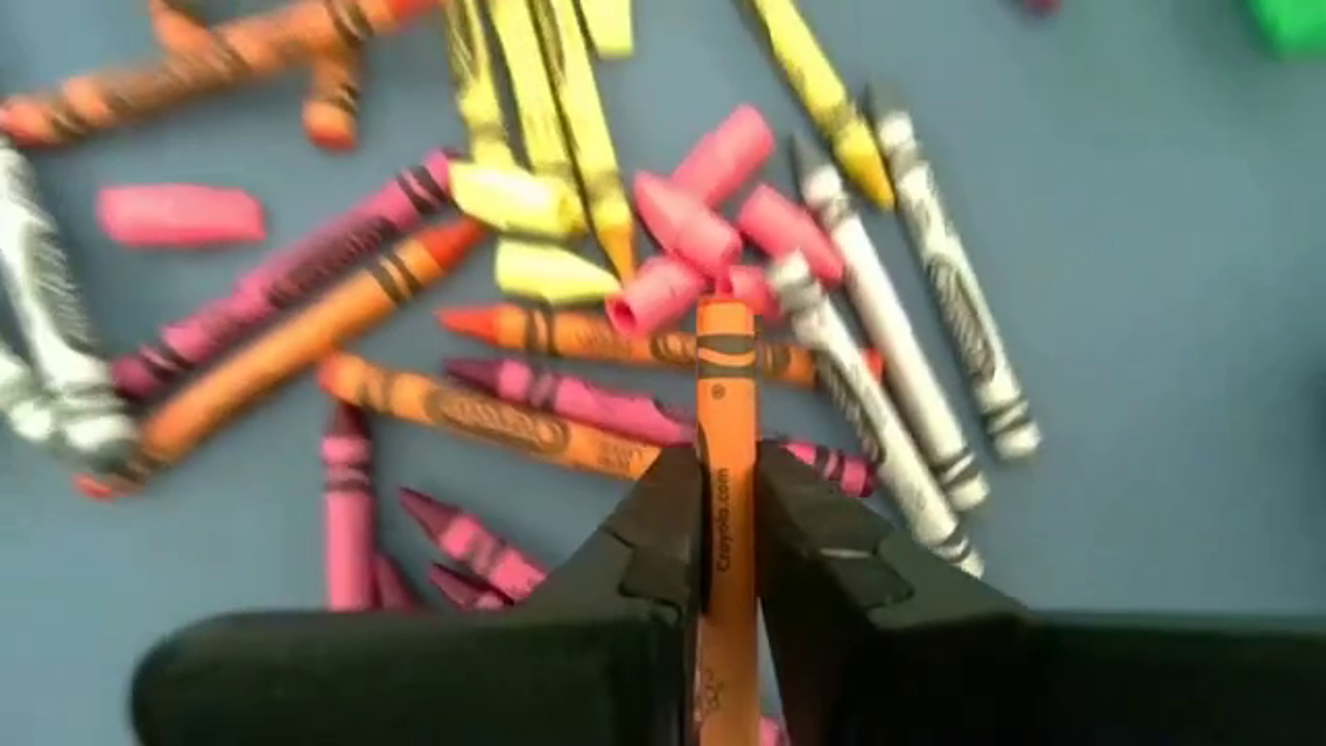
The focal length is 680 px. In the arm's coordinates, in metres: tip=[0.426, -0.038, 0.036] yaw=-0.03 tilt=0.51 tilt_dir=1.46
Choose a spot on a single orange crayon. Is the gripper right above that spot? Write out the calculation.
Single orange crayon: at (722, 488)
Where the gripper would land: (701, 482)
Error right in the picture ~ -0.003 m
Error up in the picture ~ 0.000 m
Picture right, in the arm's axes = (cos(yaw), sin(yaw)) = (cos(-0.03), sin(-0.03)) = (1.000, -0.030)
Picture up, in the arm's axes = (-sin(yaw), cos(yaw)) = (0.030, 1.000)
Move = error right * picture right + error up * picture up = -0.003 * (1.000, -0.030) + 0.000 * (0.030, 1.000) = (-0.003, 0.000) m
Target = tip + move = (0.426, -0.038) + (-0.003, 0.000) = (0.423, -0.038) m
Length of the move = sqrt((-0.003)**2 + 0.000**2) = 0.003 m
Lined up (within 0.02 m)? 0.003 < 0.02, so yes
